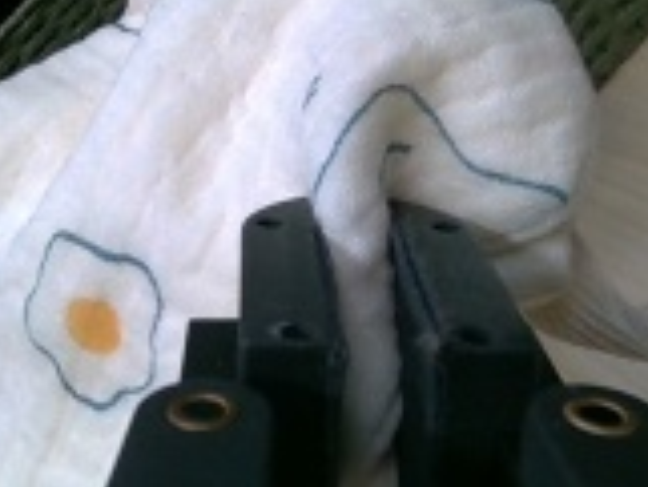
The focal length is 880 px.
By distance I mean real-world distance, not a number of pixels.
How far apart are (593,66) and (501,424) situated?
308 millimetres

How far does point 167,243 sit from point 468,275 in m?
0.046

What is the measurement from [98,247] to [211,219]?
0.074ft

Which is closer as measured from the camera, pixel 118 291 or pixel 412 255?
pixel 412 255

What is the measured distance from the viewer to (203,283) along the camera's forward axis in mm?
109

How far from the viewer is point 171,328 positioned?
0.115m

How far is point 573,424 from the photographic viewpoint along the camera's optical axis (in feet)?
0.230

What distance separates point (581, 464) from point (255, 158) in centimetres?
5.9

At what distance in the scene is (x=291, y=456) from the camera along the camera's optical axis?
76 millimetres

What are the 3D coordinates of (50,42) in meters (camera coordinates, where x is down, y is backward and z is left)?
(-0.117, -0.495, 0.160)

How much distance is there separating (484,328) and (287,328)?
1.7 centimetres

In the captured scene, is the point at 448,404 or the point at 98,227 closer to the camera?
the point at 448,404

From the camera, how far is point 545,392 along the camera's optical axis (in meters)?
0.075

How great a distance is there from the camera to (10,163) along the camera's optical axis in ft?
0.533

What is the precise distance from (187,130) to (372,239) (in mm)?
40

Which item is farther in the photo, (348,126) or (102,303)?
(102,303)

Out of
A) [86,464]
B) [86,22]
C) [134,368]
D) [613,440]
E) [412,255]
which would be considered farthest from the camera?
[86,22]

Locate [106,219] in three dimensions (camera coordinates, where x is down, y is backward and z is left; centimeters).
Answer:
(-0.4, -12.4, 3.1)

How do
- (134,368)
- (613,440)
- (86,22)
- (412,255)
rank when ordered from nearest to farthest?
(613,440) → (412,255) → (134,368) → (86,22)

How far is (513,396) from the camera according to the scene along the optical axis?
0.076 m

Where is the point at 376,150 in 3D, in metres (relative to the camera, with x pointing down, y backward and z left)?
(-0.010, -0.094, -0.005)

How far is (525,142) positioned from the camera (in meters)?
0.105

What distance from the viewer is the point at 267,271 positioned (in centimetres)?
8.5
